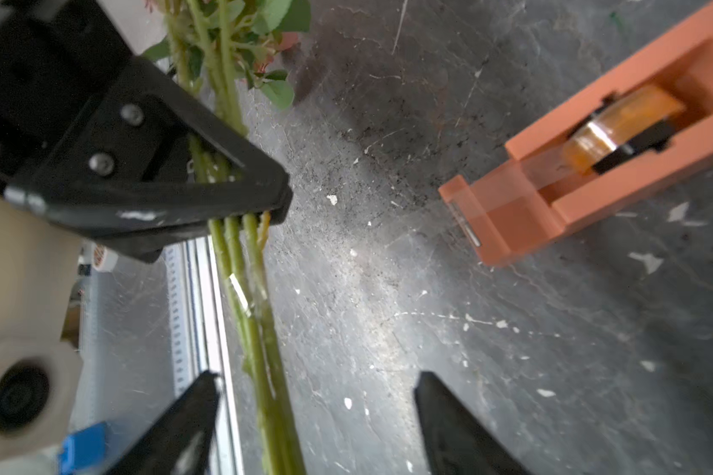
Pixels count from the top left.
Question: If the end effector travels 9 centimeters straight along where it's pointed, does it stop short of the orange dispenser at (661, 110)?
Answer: no

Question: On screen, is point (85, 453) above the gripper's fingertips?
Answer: No.

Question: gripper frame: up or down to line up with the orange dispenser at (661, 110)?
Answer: Move up.

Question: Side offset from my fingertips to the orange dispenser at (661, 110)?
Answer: About 4.7 inches to the right.

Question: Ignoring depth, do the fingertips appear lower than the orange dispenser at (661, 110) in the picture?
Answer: Yes.

